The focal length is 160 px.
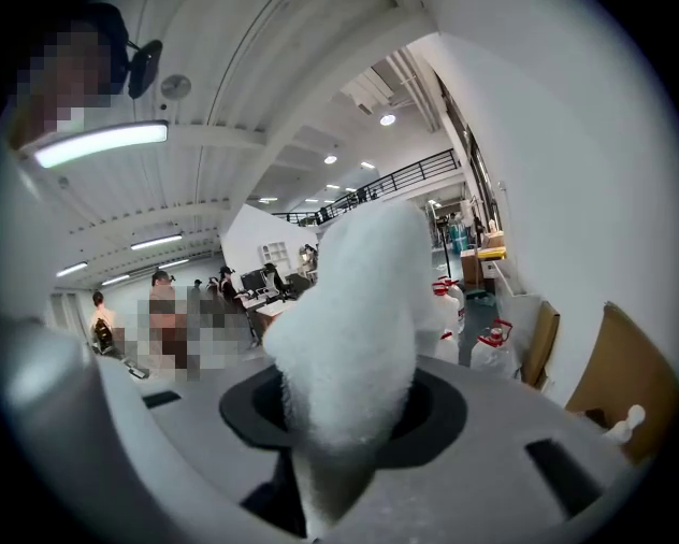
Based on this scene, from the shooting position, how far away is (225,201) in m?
2.816

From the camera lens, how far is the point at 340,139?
208.02 inches

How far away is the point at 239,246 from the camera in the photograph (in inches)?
190.19

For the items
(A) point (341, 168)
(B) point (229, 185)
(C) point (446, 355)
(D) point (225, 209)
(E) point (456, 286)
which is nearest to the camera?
(C) point (446, 355)

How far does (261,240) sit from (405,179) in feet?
20.151

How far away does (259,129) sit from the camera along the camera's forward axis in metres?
1.437

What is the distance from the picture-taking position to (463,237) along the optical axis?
4151mm

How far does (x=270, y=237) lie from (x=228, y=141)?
4.874 metres

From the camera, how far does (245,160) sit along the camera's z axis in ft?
6.033

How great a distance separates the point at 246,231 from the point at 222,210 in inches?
95.29

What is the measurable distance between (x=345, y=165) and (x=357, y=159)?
0.578 metres

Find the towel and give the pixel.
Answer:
[357, 319]

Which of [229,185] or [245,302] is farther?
[245,302]

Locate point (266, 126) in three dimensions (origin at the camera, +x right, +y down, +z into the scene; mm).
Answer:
(-822, -1634, 1358)

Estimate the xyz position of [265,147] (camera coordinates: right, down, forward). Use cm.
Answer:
(-85.2, -142.5, 149.7)

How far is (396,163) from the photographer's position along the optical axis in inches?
224.04

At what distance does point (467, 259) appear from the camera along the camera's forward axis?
2.000 meters
